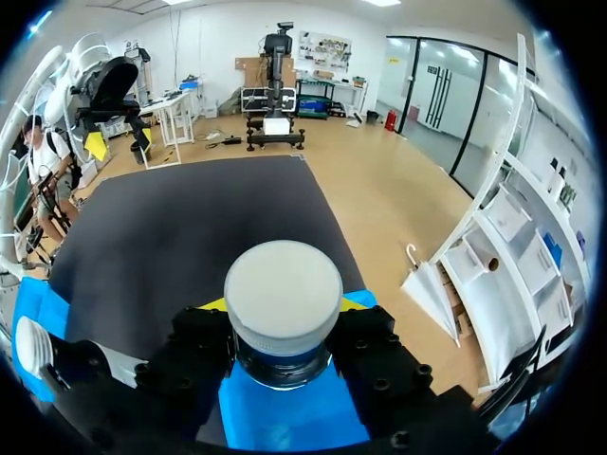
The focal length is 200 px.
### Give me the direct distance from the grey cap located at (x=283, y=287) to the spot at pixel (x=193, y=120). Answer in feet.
I'd say 12.6 feet.

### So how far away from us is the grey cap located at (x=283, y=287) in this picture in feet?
The depth is 0.2 feet.

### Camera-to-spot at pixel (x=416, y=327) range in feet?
Approximately 2.9 feet.

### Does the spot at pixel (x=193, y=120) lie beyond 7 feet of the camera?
yes

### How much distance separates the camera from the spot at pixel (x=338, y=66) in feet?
10.5 feet or so.

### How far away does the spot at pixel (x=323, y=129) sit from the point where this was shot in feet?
9.7 feet or so.

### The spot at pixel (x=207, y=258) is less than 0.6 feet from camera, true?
no

